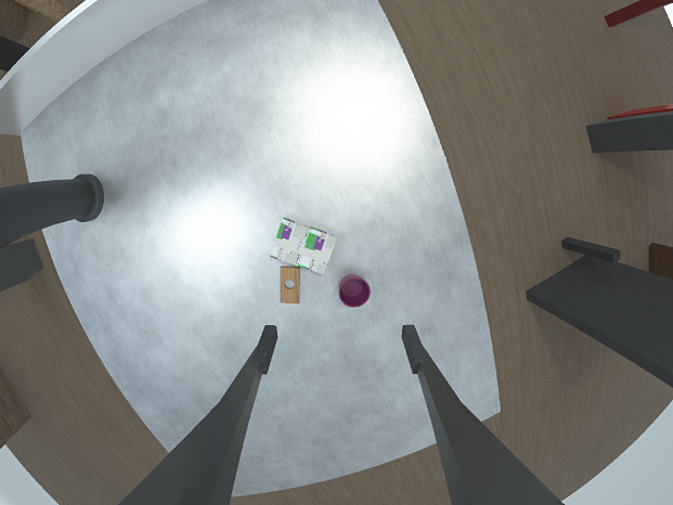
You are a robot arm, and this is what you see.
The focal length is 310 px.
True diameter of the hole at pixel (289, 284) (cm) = 1.6
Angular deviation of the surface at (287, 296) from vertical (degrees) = 90
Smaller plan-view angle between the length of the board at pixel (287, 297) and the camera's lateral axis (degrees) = 87
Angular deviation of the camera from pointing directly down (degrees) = 13
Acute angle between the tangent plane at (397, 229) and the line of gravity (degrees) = 90
